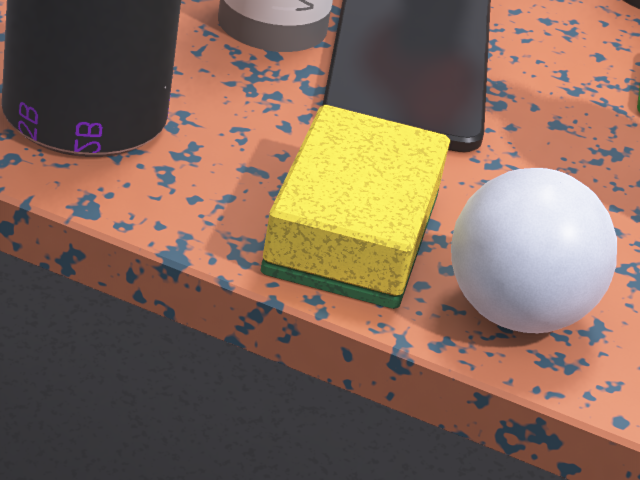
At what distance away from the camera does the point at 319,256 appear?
28.65 inches

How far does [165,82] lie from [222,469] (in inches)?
45.89

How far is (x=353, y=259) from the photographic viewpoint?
725 millimetres

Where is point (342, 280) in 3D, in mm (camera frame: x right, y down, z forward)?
(9, 16, 732)

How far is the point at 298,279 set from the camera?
73.6 centimetres

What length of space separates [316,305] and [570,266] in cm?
10.5

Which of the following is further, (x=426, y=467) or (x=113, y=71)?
(x=426, y=467)

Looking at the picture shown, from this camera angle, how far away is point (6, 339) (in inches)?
79.95

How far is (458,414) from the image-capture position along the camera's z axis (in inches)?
28.18

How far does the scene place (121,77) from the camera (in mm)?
766

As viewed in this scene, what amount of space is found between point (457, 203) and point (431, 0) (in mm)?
171

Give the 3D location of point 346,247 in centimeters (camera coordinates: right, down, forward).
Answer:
(1.1, 0.3, 72.2)

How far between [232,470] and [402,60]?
1.092m

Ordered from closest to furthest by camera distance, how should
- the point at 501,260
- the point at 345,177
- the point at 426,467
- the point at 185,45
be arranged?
the point at 501,260
the point at 345,177
the point at 185,45
the point at 426,467

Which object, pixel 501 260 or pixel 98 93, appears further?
pixel 98 93

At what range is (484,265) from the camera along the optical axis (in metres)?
0.701

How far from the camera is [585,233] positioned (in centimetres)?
69.7
